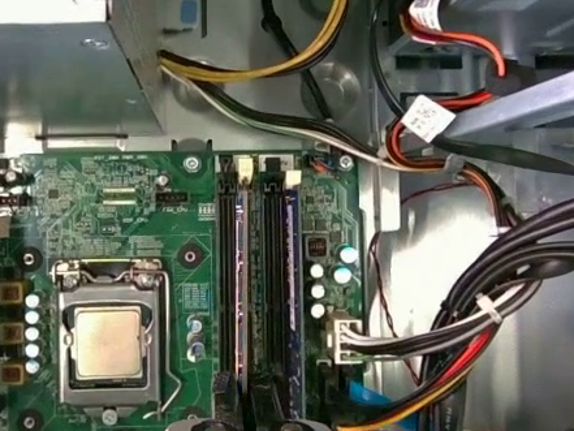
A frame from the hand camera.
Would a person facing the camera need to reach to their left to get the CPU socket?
no
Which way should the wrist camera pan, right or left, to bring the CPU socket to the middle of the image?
left
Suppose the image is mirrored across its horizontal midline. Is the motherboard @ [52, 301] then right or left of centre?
left
